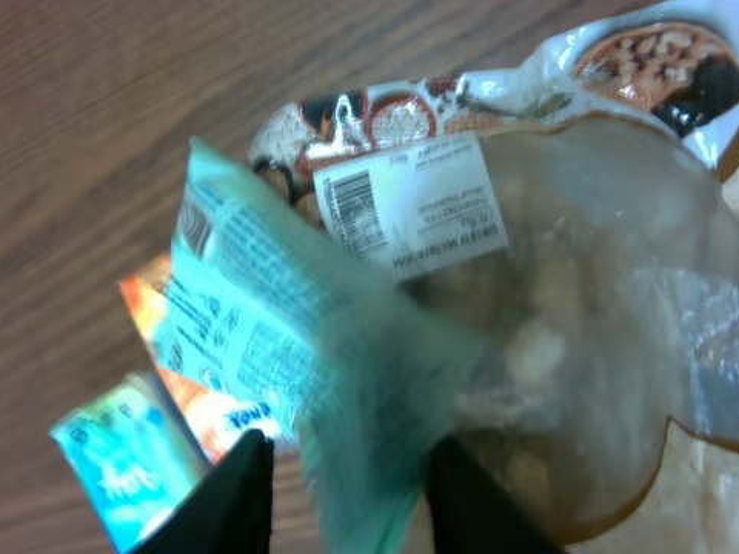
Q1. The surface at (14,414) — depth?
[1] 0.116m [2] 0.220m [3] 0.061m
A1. [2]

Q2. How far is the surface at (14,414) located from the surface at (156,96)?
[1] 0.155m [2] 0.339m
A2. [1]

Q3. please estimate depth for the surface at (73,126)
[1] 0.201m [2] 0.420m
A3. [1]

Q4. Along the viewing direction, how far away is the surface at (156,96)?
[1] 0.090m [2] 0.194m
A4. [2]

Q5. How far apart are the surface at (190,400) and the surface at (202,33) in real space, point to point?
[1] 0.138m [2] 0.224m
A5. [1]

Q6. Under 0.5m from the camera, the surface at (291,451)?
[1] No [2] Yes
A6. [2]

